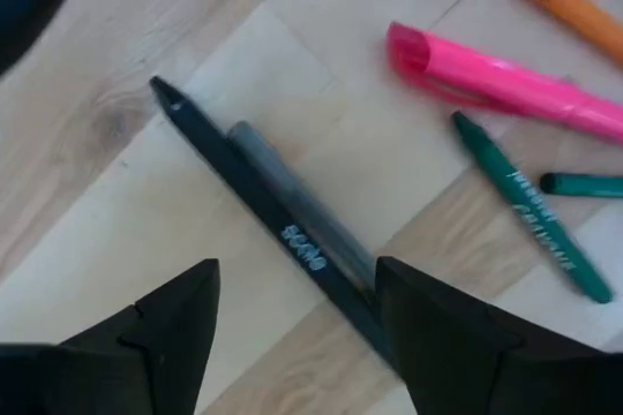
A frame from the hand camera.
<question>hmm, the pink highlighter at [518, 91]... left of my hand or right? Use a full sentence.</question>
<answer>The pink highlighter at [518, 91] is positioned to the gripper's right.</answer>
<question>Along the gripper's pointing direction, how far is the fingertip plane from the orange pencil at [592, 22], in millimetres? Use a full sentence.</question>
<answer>Measured along the approach axis, the fingertips are short of the orange pencil at [592, 22] by 34 mm.</answer>
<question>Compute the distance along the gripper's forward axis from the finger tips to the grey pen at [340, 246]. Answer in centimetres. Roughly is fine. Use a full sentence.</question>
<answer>Along the tool axis, the grey pen at [340, 246] sits beyond the tool tip by 2 cm.</answer>
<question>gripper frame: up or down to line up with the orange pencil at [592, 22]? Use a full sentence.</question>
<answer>For pointing at the orange pencil at [592, 22], the required vertical shift in the end effector's frame is up.</answer>
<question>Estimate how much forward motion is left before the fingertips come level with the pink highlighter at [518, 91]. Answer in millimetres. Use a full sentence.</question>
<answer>Moving straight along its axis, the tool tip reaches the level of the pink highlighter at [518, 91] after 25 mm.</answer>
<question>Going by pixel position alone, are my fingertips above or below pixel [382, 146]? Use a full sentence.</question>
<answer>The fingertips appear below pixel [382, 146] in the image.</answer>
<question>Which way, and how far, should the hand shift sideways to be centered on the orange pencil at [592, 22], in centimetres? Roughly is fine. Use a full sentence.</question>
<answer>The left/right displacement of the orange pencil at [592, 22] relative to the tool tip is 9 cm to the right.</answer>
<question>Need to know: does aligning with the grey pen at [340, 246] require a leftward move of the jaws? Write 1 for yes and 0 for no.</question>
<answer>0</answer>
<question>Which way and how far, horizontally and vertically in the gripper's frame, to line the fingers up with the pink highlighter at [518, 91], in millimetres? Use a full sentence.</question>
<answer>The sideways and vertical offset from the gripper's axis to the pink highlighter at [518, 91] is 69 mm to the right and 51 mm up.</answer>
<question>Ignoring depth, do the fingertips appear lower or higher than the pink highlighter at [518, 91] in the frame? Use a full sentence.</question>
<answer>In the frame, the fingertips appear lower than the pink highlighter at [518, 91].</answer>
